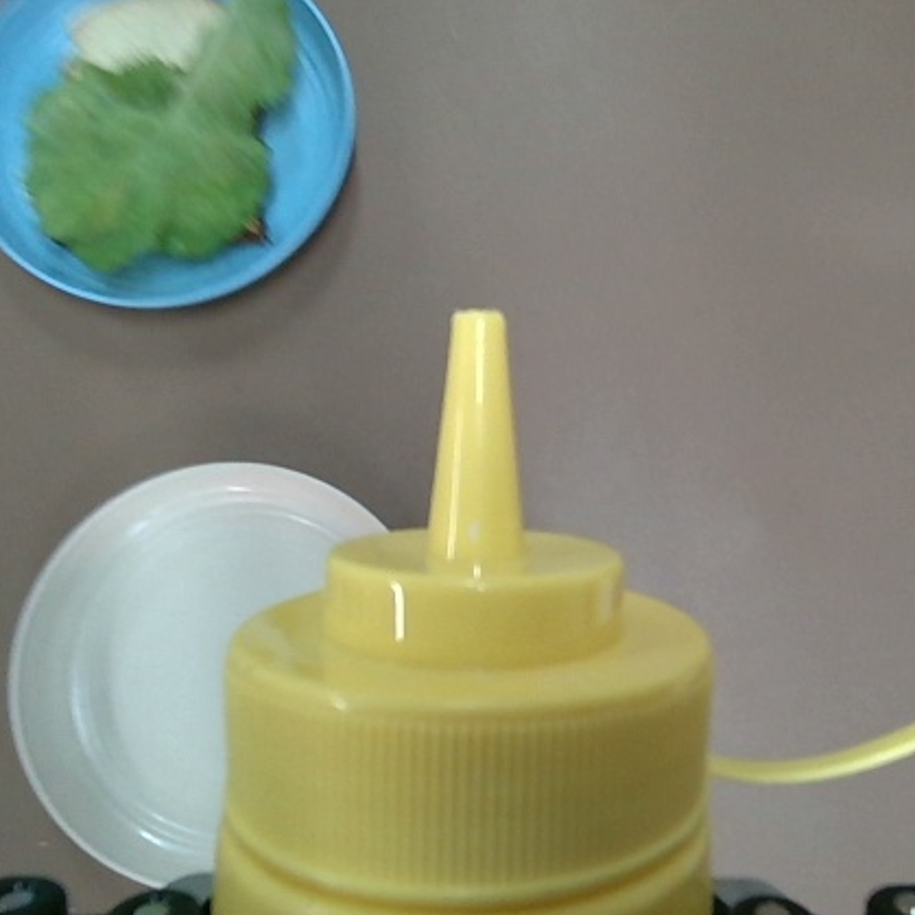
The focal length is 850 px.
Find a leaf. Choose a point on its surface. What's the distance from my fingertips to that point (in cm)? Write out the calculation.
Where the fingertips would meet: pixel (493, 826), depth ≈ 16.4 cm
Leaf: pixel (147, 156), depth ≈ 40.6 cm
Forward = object depth − fingertip depth = 40.6 − 16.4 = 24.2 cm
Right of the fingertips ≈ -18.4 cm
Down from the fingertips ≈ -23.6 cm
Distance = √(forward² + right² + down²) = √(24.2² + (-18.4)² + (-23.6)²) = 38.5 cm
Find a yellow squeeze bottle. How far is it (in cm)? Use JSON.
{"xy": [464, 841], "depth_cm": 7.5}
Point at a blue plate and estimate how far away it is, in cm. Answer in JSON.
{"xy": [16, 46], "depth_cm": 42.9}
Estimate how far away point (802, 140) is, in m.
0.46
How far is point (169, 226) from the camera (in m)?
0.41
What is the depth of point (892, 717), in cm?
42.4
